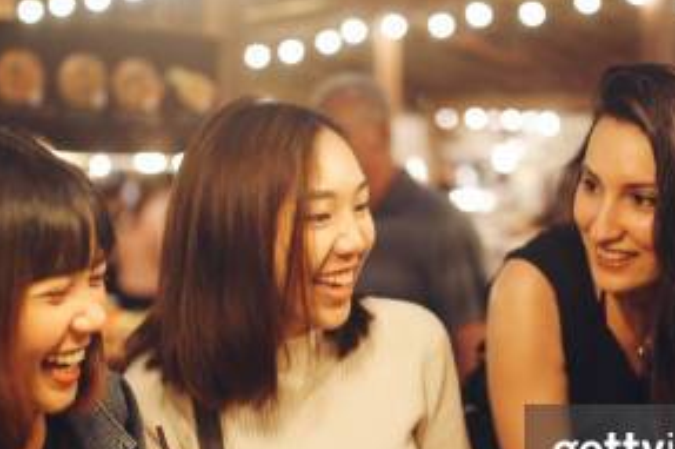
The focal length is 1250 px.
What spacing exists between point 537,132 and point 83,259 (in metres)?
15.2

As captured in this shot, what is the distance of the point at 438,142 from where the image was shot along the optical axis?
56.6 ft

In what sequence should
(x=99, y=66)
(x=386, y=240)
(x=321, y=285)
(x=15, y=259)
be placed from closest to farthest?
(x=15, y=259), (x=321, y=285), (x=386, y=240), (x=99, y=66)

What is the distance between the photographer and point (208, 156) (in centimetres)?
231

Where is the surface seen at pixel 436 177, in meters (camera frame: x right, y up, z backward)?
(1.24, 0.58, -15.64)

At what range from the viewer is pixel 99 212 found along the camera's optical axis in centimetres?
184

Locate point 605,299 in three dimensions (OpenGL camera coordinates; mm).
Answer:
(531, -149, -2446)

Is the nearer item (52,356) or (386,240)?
(52,356)

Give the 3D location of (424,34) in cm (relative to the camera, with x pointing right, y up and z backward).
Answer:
(83, 180, -1195)

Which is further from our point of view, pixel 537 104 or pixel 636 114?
pixel 537 104

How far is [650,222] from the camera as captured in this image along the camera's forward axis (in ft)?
7.62

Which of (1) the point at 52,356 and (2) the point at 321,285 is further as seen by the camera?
(2) the point at 321,285

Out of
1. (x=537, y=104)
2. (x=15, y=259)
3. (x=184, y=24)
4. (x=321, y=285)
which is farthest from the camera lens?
(x=537, y=104)

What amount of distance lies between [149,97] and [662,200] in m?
4.10

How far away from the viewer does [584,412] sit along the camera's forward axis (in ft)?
7.77

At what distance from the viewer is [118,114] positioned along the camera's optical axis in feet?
19.9

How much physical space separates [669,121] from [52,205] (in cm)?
118

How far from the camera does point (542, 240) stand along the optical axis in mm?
2494

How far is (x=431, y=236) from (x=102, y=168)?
23.5 ft

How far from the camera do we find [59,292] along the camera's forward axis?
1761 millimetres

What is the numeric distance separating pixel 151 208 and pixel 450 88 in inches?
347

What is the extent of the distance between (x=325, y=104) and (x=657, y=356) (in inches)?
101

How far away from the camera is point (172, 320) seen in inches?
91.2
